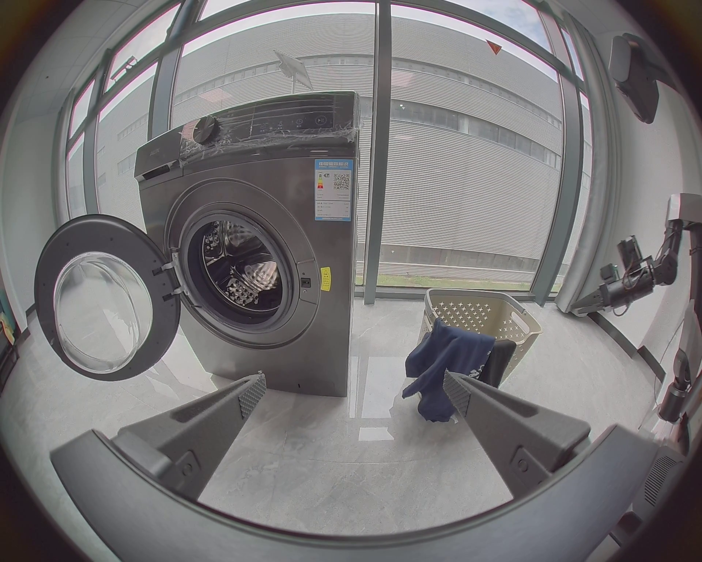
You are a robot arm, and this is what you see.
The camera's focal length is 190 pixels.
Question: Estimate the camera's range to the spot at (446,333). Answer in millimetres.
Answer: 444

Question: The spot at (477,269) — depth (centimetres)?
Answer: 124.5

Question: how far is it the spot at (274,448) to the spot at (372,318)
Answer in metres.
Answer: 0.776

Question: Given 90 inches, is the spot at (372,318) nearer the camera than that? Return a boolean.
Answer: true

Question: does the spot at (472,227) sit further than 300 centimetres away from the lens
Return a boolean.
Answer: false

